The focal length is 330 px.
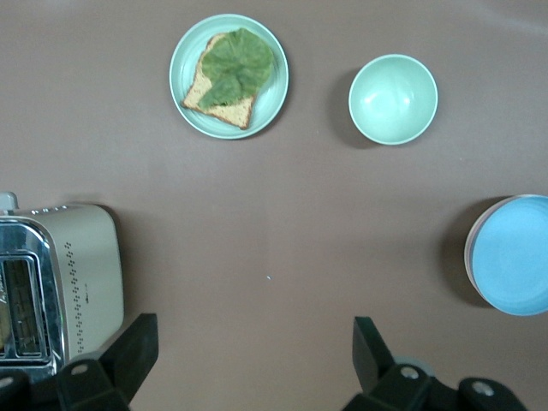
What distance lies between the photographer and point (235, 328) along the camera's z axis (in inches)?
24.51

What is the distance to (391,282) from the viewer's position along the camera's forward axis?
596 millimetres

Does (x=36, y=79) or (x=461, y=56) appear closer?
(x=461, y=56)

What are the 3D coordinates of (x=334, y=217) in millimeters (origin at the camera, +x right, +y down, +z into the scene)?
(102, 15, 588)

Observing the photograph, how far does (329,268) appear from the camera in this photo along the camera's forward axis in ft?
1.97

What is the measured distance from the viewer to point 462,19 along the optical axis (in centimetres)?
53.8

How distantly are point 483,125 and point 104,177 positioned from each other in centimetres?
66.9

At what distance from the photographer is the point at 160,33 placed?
566mm

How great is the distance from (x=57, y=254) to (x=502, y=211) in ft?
2.25

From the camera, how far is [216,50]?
54.0 cm

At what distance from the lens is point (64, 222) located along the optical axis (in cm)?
48.5

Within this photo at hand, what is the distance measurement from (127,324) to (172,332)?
89mm

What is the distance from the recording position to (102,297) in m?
0.54

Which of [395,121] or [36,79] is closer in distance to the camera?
[395,121]

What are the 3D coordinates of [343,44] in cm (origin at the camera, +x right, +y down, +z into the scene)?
(11.2, -27.5, 55.2)

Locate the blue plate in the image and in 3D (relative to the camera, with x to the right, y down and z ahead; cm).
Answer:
(514, 253), at (40.4, 7.6, 55.9)

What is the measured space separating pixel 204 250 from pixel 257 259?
99mm
